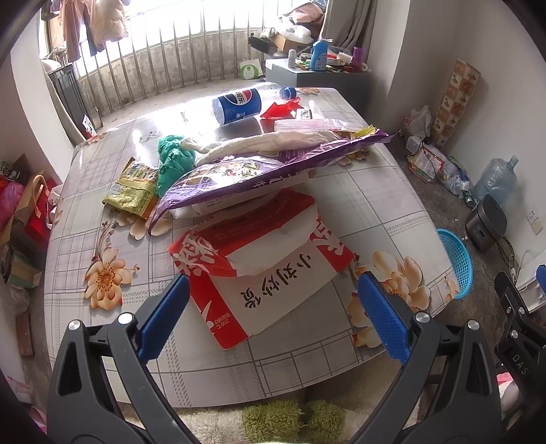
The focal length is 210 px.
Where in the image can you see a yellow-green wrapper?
[133, 191]

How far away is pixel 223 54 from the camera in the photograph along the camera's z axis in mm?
1677

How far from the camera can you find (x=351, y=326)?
179mm

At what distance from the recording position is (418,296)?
192 millimetres

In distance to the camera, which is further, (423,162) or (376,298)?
(423,162)

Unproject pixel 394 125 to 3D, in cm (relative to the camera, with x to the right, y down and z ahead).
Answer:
(87.3, -67.2, 123.7)

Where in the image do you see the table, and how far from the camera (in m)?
[106, 216], 0.246 m

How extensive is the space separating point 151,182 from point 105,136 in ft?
1.087

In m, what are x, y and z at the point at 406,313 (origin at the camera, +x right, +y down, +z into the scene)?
(0.056, 0.040, 0.069)

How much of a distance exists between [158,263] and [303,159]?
197mm

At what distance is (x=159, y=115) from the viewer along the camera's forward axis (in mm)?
416

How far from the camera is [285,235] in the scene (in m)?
0.176

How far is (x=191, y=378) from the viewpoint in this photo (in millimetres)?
143

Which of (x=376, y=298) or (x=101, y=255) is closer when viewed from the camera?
(x=376, y=298)

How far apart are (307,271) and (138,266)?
19.7 cm

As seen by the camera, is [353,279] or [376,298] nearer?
[376,298]

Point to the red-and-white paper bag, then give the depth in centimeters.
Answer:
(259,270), 17.5 centimeters

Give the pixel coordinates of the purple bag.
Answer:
[259, 171]

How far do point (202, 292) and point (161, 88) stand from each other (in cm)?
242.5

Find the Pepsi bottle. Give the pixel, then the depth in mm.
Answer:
[239, 104], 337 mm

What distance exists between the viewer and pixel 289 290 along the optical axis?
20.0cm

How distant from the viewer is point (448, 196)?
96.1 cm
